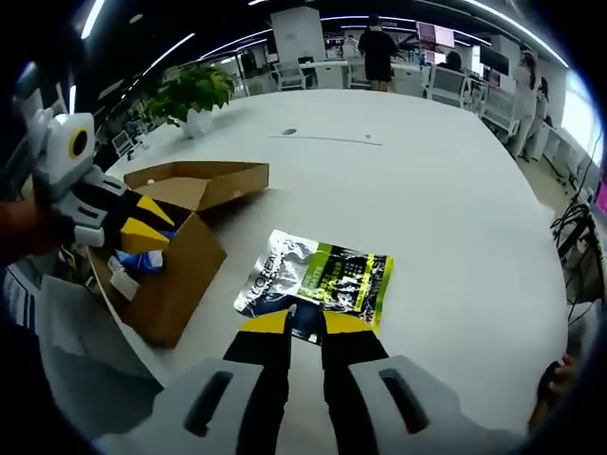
* **sensor-to-point (317,282) distance:** 22 centimeters
* **depth reading for point (425,292):** 19 centimeters
* **point (222,166) camera range:** 35 centimeters
* **Distance (point (258,72), point (139,211)):** 648 centimeters
